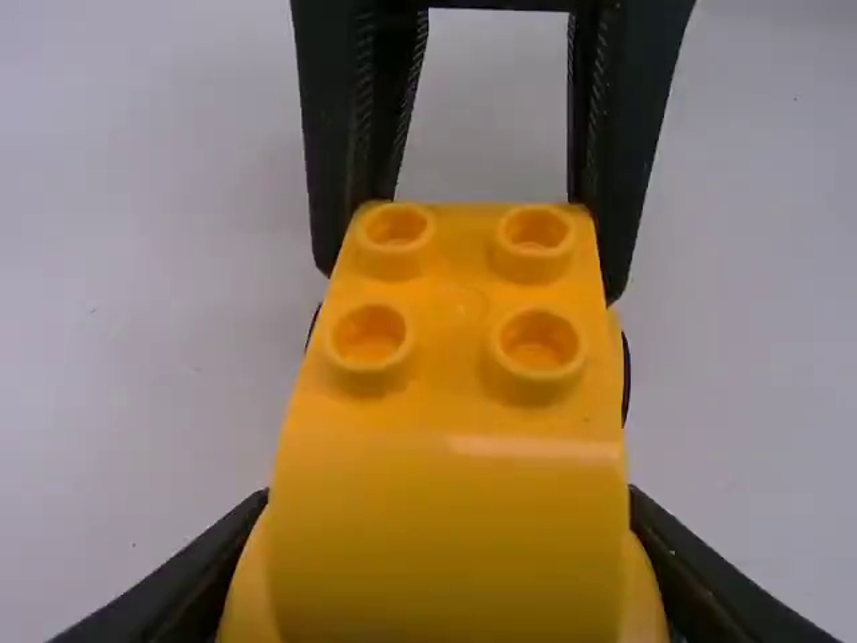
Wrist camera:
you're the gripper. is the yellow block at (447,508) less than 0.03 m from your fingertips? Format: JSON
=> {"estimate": false}
